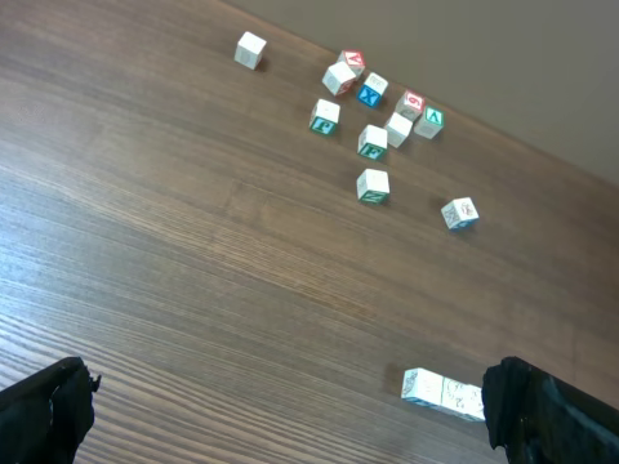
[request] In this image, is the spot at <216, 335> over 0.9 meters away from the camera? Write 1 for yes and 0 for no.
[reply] 0
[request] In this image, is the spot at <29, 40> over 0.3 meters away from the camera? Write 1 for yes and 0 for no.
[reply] 1
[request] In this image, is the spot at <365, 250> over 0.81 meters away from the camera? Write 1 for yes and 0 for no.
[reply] 0
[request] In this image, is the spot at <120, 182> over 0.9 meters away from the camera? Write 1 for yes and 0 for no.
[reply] 0
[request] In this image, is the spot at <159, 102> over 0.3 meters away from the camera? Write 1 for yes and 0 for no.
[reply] 1
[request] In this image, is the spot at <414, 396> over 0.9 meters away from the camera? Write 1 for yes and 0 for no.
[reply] 0
